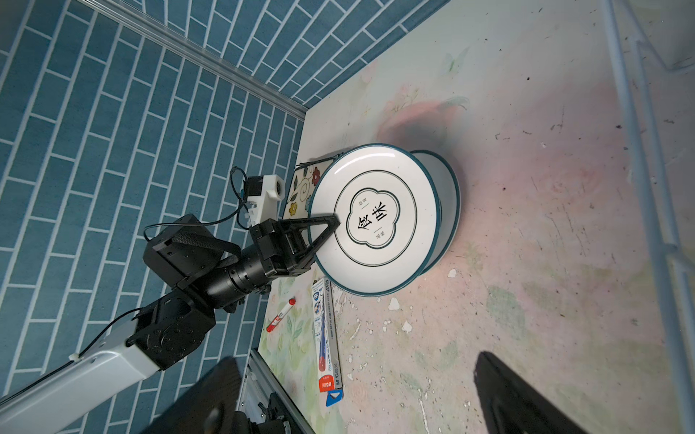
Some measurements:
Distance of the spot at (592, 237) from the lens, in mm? 209 mm
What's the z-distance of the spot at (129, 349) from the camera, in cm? 25.8 cm
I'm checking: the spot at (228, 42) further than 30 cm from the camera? Yes
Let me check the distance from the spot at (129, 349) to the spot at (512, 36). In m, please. 0.551 m
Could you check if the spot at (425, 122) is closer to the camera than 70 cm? Yes
